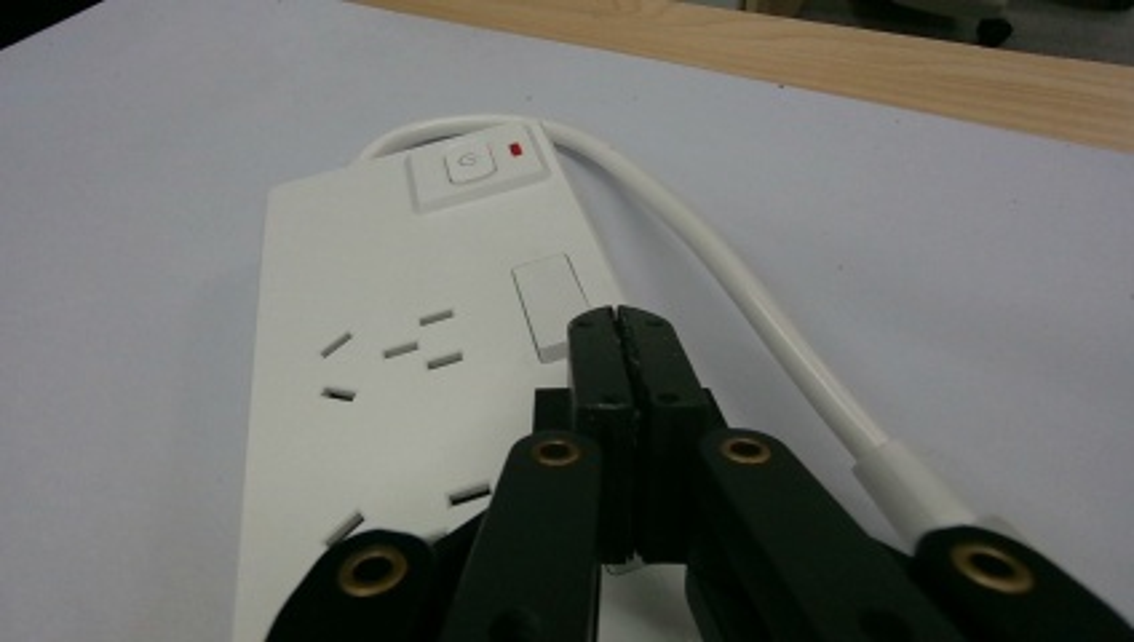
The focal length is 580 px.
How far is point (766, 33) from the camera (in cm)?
28.3
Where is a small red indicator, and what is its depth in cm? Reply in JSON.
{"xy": [517, 151], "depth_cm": 16.4}
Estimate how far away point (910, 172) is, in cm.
17.9
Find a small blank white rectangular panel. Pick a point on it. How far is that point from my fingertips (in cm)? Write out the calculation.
Where the fingertips would meet: pixel (611, 365), depth ≈ 11.2 cm
Small blank white rectangular panel: pixel (549, 306), depth ≈ 12.8 cm
Forward = object depth - fingertip depth = 12.8 - 11.2 = 1.6 cm
Right of the fingertips ≈ -1.2 cm
Down from the fingertips ≈ -1.2 cm
Straight-line distance = √(forward² + right² + down²) = √(1.6² + (-1.2)² + (-1.2)²) = 2.3 cm
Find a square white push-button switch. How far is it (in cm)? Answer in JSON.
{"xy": [464, 167], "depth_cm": 16.1}
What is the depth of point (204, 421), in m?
0.15
